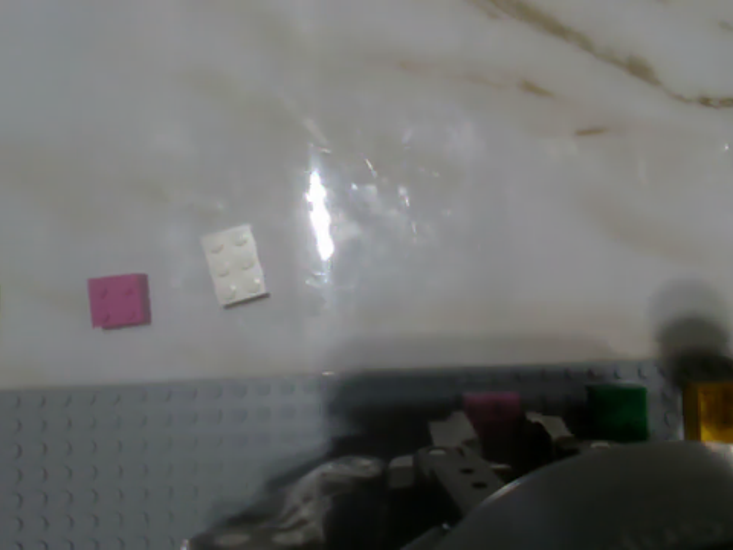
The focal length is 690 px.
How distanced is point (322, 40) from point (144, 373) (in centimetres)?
12.7

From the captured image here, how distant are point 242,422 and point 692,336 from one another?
155 mm

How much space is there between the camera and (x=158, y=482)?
22.6 centimetres

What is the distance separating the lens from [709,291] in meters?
0.237

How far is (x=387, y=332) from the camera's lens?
0.764 ft

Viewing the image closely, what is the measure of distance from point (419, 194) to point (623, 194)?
7.1 cm

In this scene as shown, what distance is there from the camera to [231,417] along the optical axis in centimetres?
22.8

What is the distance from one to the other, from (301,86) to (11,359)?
13.2 centimetres

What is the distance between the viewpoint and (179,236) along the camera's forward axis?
23.2cm

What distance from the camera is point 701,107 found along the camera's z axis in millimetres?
241

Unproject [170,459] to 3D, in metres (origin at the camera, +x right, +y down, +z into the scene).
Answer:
(-0.064, 0.060, 0.226)

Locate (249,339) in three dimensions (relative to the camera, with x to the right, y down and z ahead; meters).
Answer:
(-0.039, 0.022, 0.231)

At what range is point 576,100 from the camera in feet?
0.787

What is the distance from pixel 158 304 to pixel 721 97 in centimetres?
20.7

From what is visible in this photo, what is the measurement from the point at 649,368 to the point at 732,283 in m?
0.042

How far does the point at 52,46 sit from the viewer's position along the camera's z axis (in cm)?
23.4

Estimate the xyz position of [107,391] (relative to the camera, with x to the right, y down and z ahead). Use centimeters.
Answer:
(-8.5, 3.8, 22.8)

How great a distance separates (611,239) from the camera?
237 millimetres
